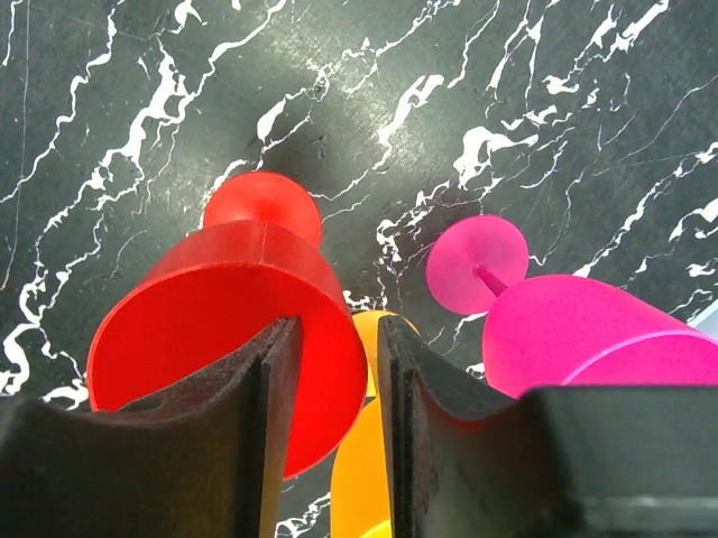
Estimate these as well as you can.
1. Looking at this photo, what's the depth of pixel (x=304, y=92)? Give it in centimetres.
25.6 centimetres.
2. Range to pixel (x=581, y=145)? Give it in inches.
I'd say 11.3 inches.
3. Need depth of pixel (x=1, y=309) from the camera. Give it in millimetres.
Its depth is about 285 millimetres.
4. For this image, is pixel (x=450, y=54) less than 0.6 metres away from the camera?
yes
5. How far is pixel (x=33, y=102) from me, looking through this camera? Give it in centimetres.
Somewhere near 24.2 centimetres.
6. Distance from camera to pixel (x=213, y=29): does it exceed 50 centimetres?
no
